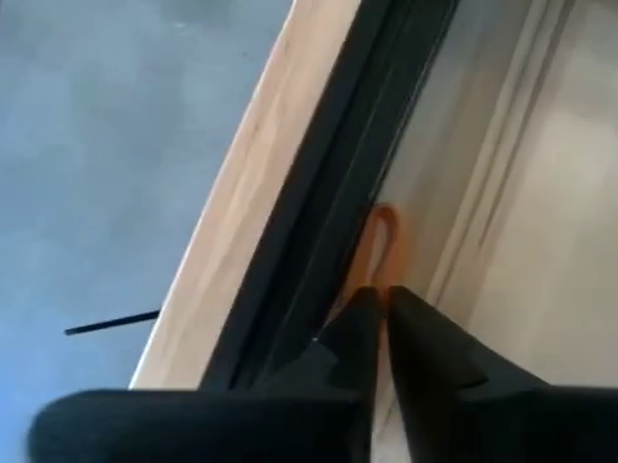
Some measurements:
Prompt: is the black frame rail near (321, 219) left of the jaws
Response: yes

